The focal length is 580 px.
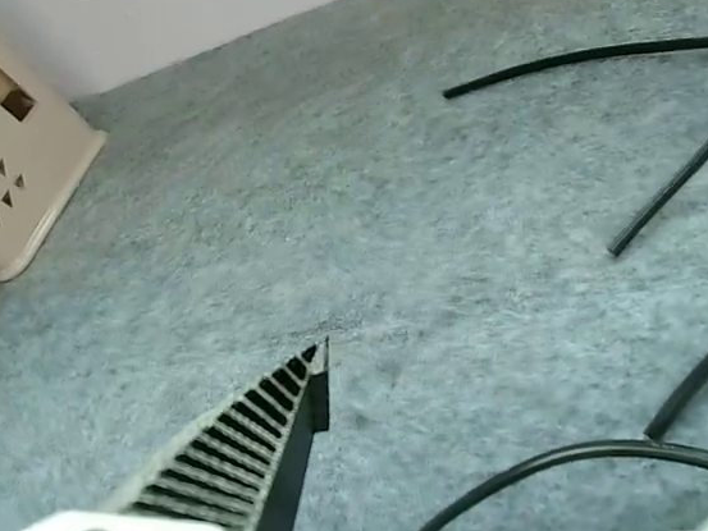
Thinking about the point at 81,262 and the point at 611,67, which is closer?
the point at 611,67

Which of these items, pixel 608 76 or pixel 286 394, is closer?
pixel 286 394

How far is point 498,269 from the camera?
0.730 ft

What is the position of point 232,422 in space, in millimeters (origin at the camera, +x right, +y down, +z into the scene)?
(-21, 27, 102)

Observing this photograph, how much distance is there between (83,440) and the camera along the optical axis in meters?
0.267

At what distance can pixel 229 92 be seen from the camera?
0.402 m

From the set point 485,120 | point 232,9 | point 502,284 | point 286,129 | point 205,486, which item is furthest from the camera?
point 232,9

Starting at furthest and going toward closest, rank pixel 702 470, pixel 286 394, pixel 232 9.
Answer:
pixel 232 9 > pixel 702 470 > pixel 286 394

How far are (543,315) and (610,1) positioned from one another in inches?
7.27

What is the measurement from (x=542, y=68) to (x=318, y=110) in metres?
0.128

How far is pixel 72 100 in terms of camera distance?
0.533 meters

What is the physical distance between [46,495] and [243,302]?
0.392ft

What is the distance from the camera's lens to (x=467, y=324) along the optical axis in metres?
0.214

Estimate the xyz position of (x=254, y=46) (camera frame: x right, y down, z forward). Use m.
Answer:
(-0.073, -0.160, 0.426)

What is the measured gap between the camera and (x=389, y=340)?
22.4 centimetres

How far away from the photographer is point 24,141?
15.81 inches

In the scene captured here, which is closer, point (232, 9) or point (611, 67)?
point (611, 67)

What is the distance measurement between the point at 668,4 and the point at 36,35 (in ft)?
1.556

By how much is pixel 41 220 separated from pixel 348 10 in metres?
0.255

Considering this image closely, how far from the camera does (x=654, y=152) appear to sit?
0.741 ft

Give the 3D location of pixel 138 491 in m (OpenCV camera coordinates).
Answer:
(-0.031, 0.033, 0.085)

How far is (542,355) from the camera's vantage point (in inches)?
7.73

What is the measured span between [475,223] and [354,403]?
89mm
